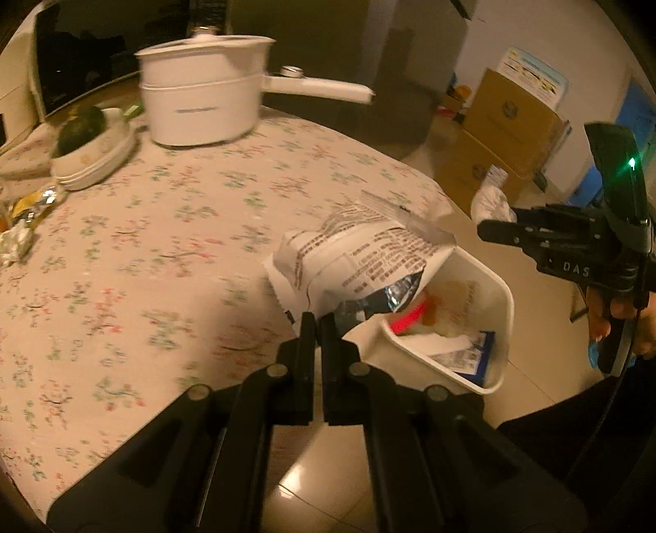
distance camera point (x=365, y=58) Point (x=365, y=58) sits about 42.3 cm away.
Find a crumpled snack wrapper. Give the pixel, then the depth in cm. (x=361, y=263), 12.2 cm
In this picture, how far from the camera is the white trash bin? About 31.9 cm from the camera.
Find the tabletop. Give the pixel, then the depth in cm. (x=164, y=254), 22.8 cm
Range to the tissue wad at pixel (x=490, y=201)? Its depth is about 18.1 cm.
How far off is point (x=176, y=379) from whoever took this picture? That's 16.1 cm.
